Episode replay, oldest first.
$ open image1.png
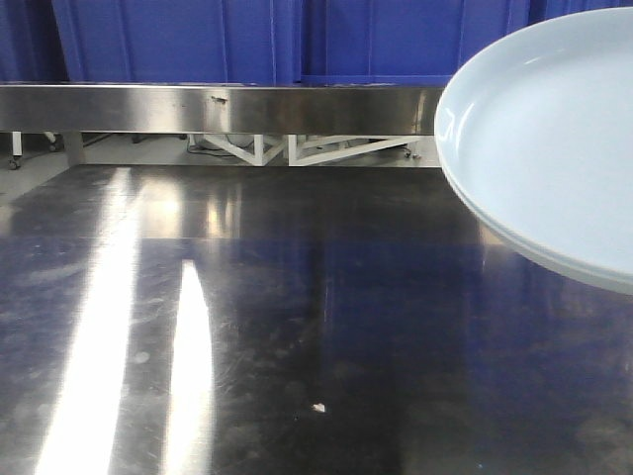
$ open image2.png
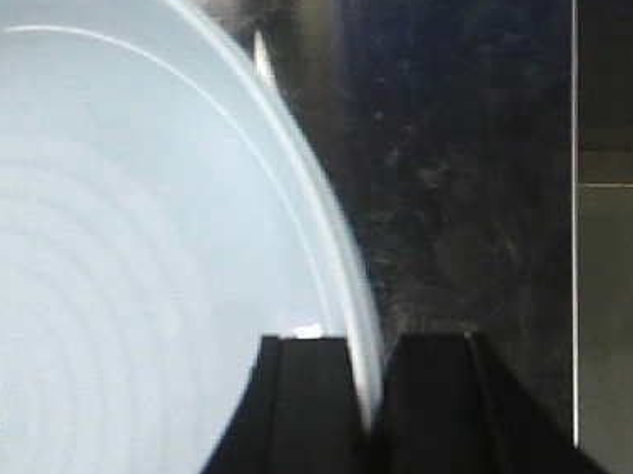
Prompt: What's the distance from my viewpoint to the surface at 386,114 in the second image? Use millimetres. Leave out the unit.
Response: 341

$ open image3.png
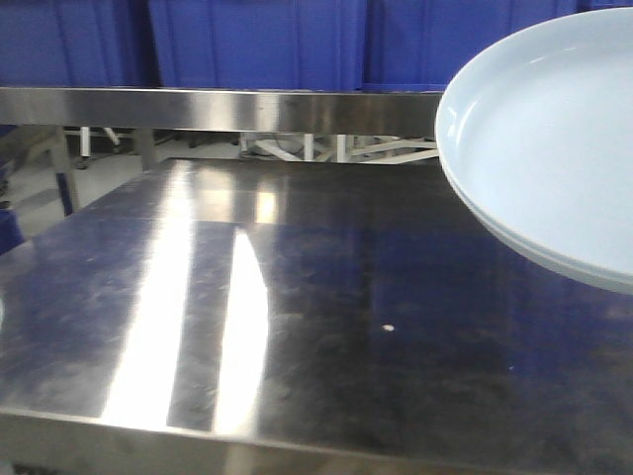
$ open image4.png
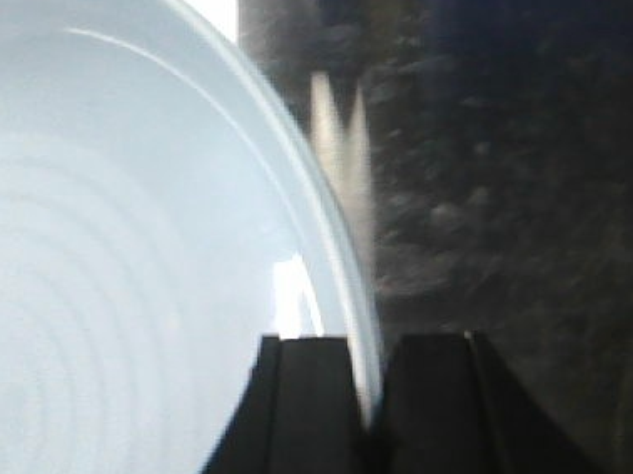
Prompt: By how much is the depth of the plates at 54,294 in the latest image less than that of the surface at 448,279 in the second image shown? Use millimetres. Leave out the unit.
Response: 122

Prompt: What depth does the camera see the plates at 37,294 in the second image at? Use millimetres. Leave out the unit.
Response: 176

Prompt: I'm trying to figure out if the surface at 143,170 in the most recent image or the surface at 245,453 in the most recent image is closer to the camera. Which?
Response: surface at 245,453 in the most recent image

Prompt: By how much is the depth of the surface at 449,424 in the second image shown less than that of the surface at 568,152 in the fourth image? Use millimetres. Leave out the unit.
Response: 222

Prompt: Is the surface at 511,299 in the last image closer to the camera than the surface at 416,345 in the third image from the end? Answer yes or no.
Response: No

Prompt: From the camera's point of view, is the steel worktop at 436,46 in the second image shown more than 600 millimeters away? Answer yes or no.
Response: No

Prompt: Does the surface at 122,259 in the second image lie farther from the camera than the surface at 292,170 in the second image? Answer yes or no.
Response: Yes

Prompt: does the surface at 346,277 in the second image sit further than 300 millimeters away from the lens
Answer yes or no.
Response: No

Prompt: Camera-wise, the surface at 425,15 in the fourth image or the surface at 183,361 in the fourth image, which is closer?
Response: surface at 183,361 in the fourth image

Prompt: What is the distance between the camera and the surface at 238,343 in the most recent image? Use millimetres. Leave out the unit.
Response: 161

